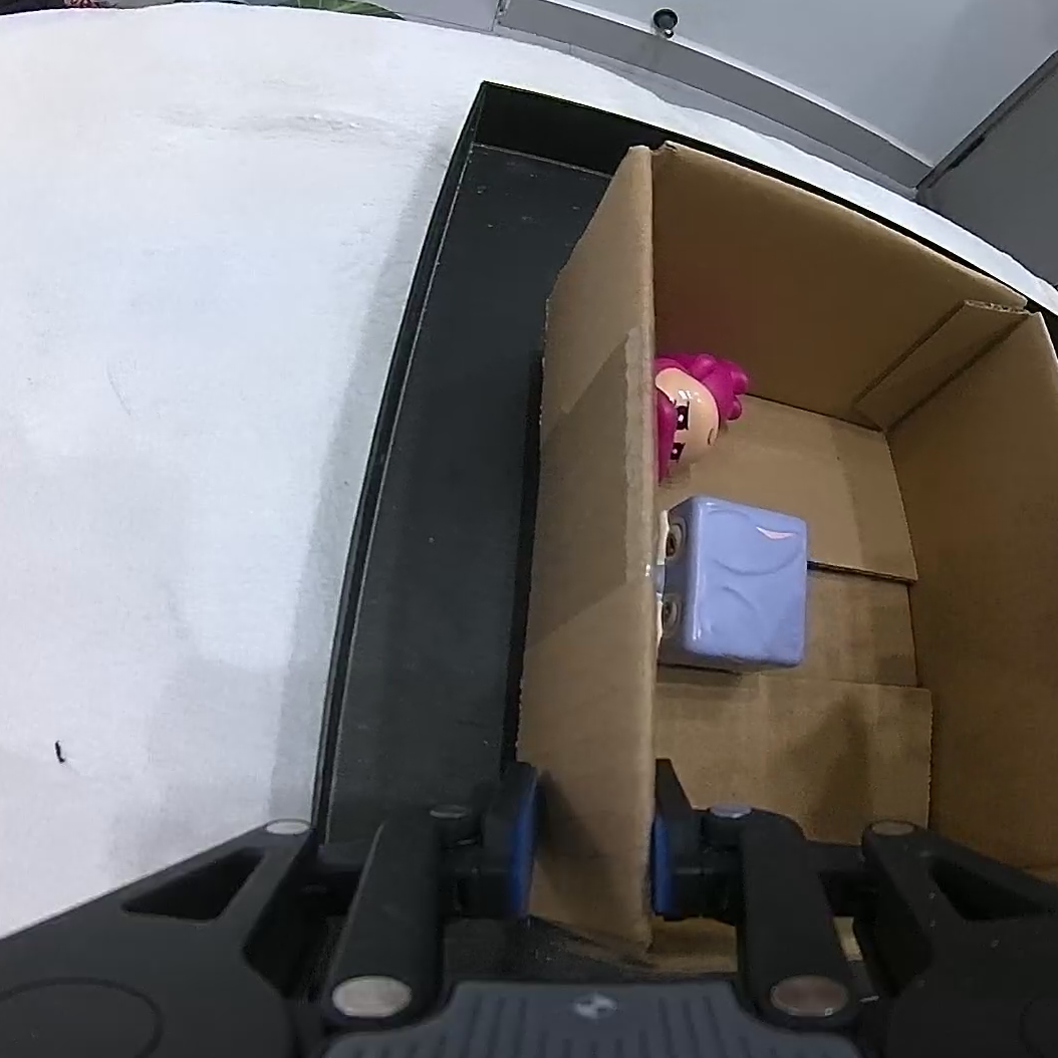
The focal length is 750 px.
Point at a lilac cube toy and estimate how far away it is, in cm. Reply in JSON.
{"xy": [737, 584], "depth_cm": 19.6}
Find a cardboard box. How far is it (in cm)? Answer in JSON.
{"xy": [1003, 574], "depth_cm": 22.4}
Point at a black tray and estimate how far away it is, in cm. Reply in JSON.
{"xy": [401, 554], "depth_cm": 21.6}
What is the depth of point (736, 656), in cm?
19.3
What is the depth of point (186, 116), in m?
0.23
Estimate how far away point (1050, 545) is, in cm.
20.4
